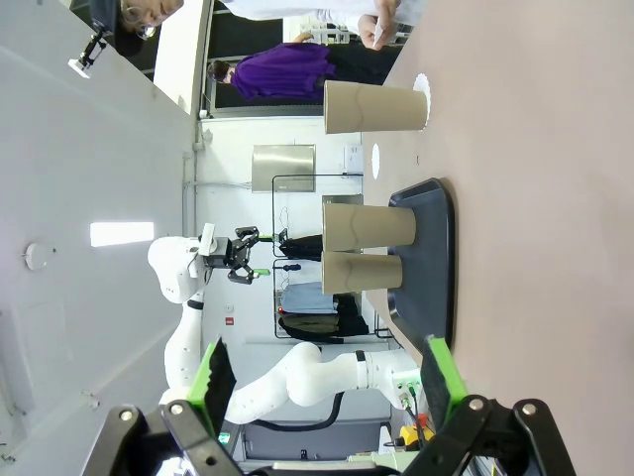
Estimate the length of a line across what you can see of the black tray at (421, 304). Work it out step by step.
Real size: about 26.2 cm
Edges: (421, 183), (421, 350)
Apparent size = 350 - 183 = 167 px
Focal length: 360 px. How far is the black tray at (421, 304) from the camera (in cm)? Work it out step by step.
Depth = focal length * real size / apparent size = 360 * 26.2 / 167 = 56.5 cm
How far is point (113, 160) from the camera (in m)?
2.448
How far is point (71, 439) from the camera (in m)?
1.685
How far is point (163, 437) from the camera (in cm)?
8.9
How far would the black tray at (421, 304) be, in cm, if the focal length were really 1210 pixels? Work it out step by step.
Depth = focal length * real size / apparent size = 1210 * 26.2 / 167 = 189.8 cm
